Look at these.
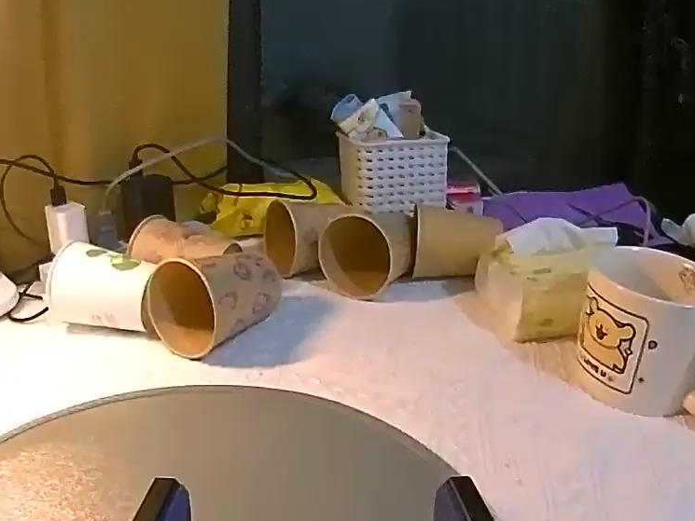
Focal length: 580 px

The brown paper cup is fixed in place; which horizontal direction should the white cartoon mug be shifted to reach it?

Left

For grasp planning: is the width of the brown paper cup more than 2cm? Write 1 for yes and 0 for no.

1

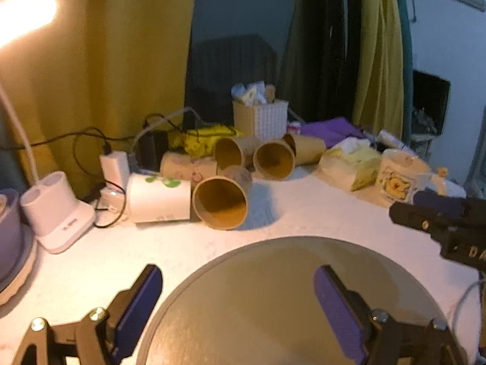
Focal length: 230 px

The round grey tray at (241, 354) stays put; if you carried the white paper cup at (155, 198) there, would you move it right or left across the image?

Right

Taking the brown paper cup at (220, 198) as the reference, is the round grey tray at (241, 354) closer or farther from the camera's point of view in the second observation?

Closer

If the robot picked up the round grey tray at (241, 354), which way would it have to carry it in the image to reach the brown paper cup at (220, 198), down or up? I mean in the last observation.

Up

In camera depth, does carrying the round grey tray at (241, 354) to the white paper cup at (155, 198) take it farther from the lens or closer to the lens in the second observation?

Farther

